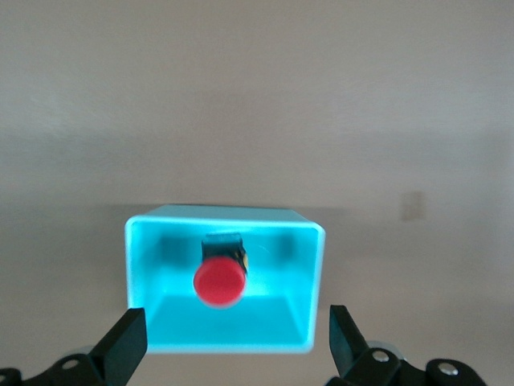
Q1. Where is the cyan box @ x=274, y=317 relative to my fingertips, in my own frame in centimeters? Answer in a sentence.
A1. The TCP reaches the cyan box after a tool-frame translation of 2.4 centimeters right, 6.5 centimeters down and 12.8 centimeters forward.

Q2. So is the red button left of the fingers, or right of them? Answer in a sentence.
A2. To bring the tool in line with the red button, nudge it left.

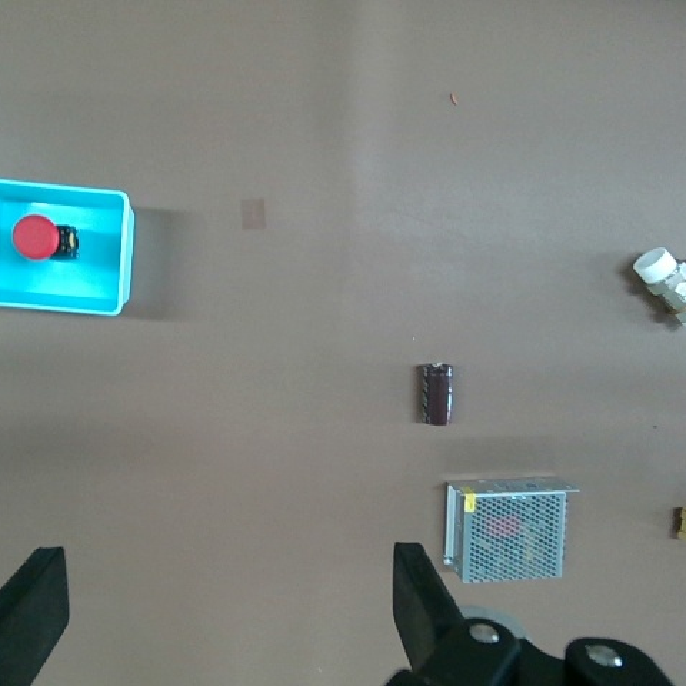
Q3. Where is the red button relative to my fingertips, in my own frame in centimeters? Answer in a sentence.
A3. The TCP reaches the red button after a tool-frame translation of 19.0 centimeters left, 13.2 centimeters up and 32.5 centimeters forward.

